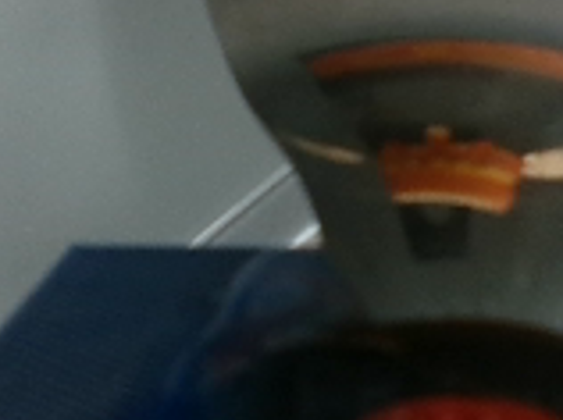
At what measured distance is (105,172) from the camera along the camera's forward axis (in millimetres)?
159

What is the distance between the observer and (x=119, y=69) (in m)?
0.159

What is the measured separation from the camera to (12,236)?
6.28 inches

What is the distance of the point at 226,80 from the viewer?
15.8 cm

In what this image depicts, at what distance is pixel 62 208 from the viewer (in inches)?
6.26

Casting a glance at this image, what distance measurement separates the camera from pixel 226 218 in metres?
0.157

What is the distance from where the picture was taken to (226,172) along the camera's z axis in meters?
0.157

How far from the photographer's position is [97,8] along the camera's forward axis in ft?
0.524
